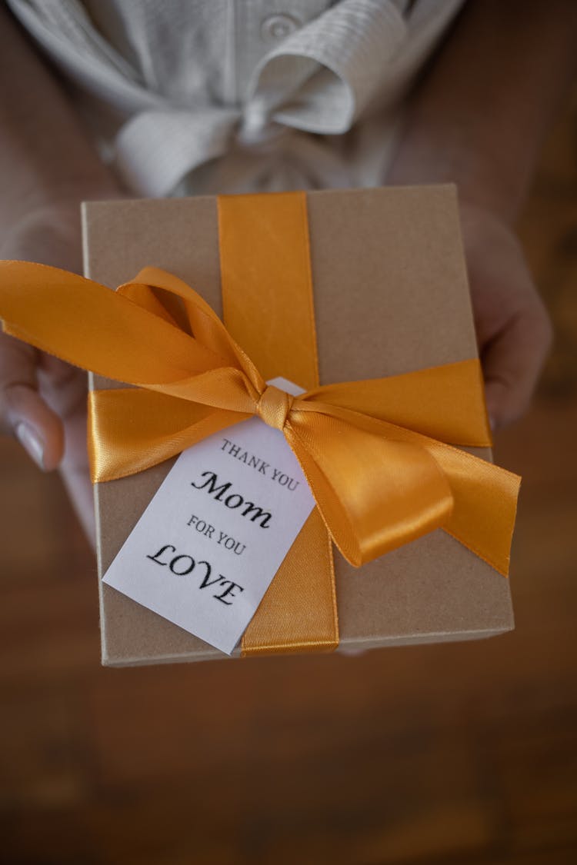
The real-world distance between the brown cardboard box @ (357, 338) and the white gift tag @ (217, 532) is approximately 8 centimeters.
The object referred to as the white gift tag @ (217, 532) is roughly 8 centimeters long.
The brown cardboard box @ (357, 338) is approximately 12 centimeters in width.
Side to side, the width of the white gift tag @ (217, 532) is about 4 centimeters.
